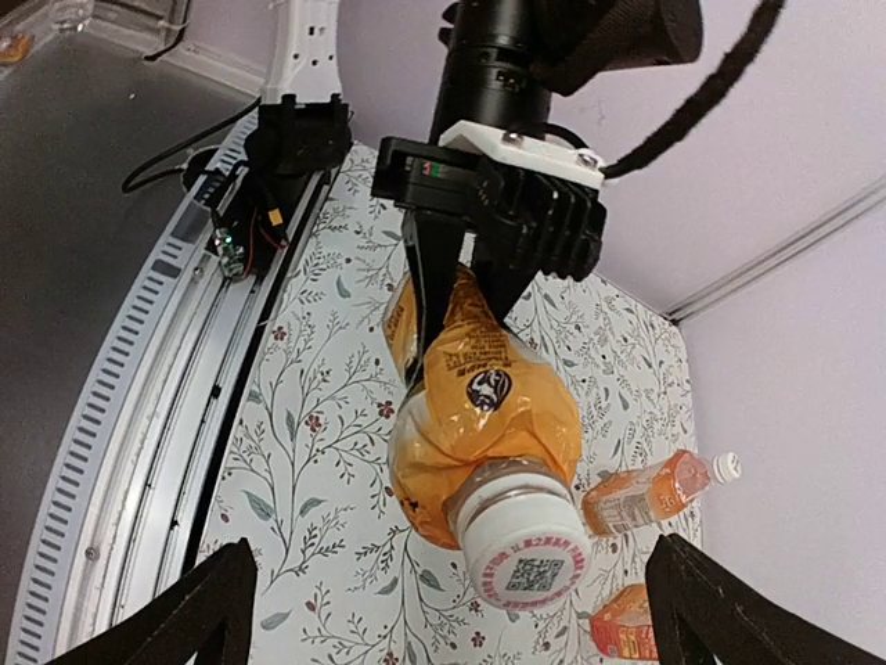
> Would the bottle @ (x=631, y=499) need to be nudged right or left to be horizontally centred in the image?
Left.
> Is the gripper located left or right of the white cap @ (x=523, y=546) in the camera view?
Left.
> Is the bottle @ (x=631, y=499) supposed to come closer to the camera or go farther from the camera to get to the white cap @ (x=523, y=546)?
Closer.
